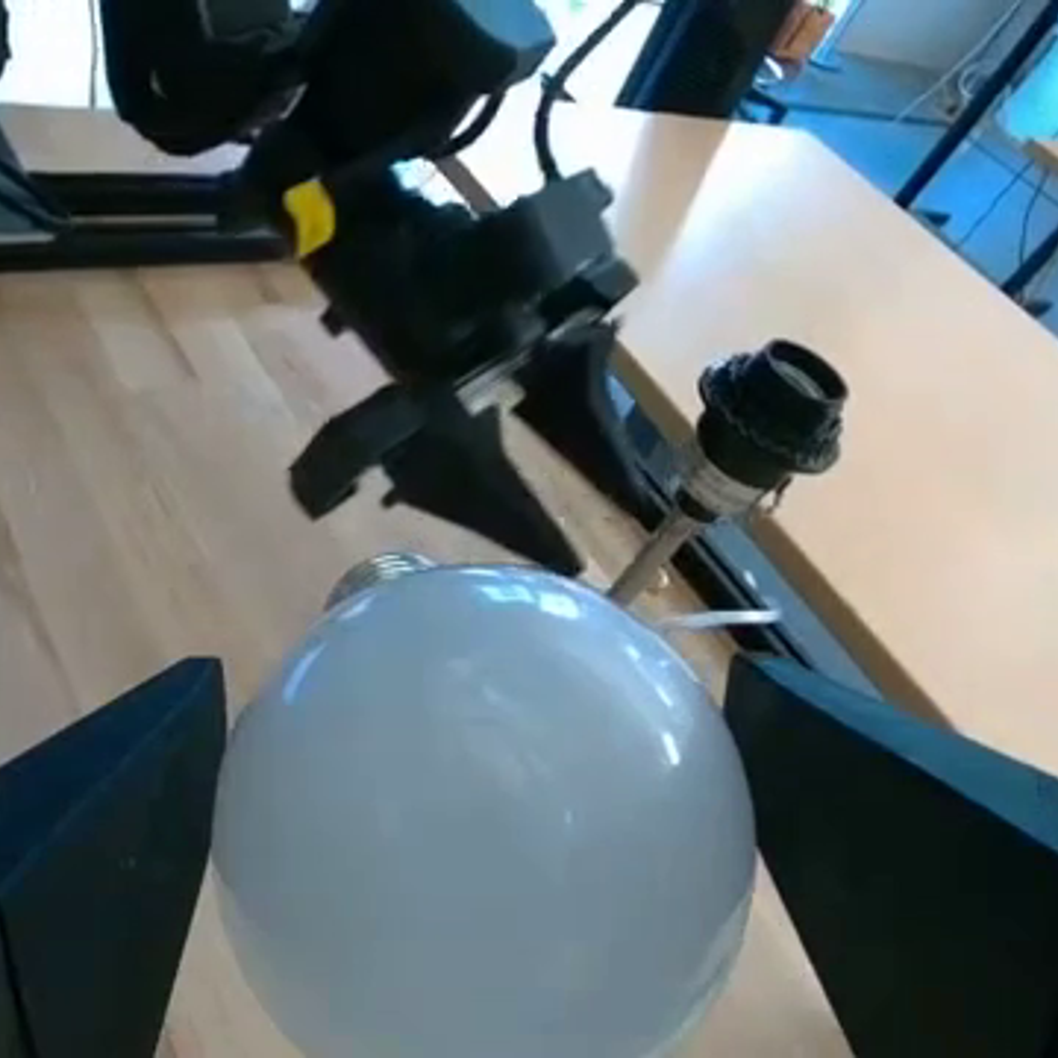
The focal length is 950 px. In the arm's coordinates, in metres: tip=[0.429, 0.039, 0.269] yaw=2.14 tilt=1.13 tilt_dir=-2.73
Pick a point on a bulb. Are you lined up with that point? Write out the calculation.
Bulb: pixel (483, 827)
Spot straight below the gripper: (485, 691)
Error right in the image ~ -0.005 m
Error up in the image ~ -0.021 m
Image right, in the arm's axes = (cos(yaw), sin(yaw)) = (cos(2.14), sin(2.14)) = (-0.539, 0.842)
Image up, in the arm's axes = (-sin(yaw), cos(yaw)) = (-0.842, -0.539)
Move = error right * image right + error up * image up = -0.005 * (-0.539, 0.842) + (-0.021) * (-0.842, -0.539) = (0.020, 0.007) m
Target = tip + move = (0.429, 0.039) + (0.020, 0.007) = (0.449, 0.046) m
Length of the move = sqrt(0.020**2 + 0.007**2) = 0.021 m
Lined up (within 0.02 m)? 0.021 >= 0.02, so no
